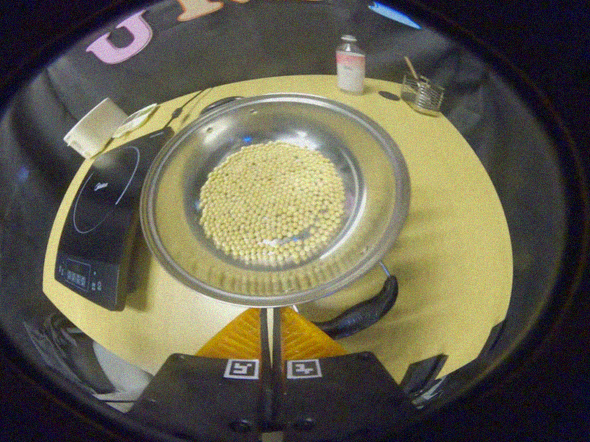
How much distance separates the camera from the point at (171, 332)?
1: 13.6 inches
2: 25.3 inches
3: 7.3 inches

3

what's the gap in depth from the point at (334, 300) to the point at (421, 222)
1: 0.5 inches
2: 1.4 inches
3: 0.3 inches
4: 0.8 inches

2

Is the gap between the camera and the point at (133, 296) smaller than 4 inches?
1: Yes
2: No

2

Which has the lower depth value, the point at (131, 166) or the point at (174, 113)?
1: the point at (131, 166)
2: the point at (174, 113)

1

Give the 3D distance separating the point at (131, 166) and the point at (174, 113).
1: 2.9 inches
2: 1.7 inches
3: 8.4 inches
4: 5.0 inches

3

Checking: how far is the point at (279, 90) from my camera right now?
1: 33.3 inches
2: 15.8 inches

2

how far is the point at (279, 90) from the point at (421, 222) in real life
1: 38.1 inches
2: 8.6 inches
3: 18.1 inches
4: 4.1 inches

3

